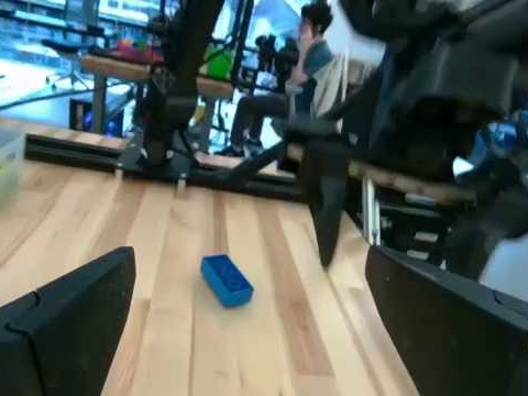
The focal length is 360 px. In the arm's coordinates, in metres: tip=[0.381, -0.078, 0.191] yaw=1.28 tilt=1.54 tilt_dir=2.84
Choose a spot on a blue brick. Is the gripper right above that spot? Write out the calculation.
Blue brick: at (230, 286)
Where the gripper would land: below the picture
Error right in the picture ≈ 0.027 m
Error up in the picture ≈ 0.219 m
Picture right, in the arm's axes = (cos(yaw), sin(yaw)) = (cos(1.28), sin(1.28)) = (0.287, 0.958)
Picture up, in the arm's axes = (-sin(yaw), cos(yaw)) = (-0.958, 0.287)
Move = error right × picture right + error up × picture up = 0.027 × (0.287, 0.958) + 0.219 × (-0.958, 0.287) = (-0.202, 0.089) m
New position = tip + move = (0.381, -0.078) + (-0.202, 0.089) = (0.179, 0.011) m
Length of the move = √((-0.202)² + 0.089²) = 0.221 m
Lined up (within 0.02 m)? 0.221 ≥ 0.02, so no
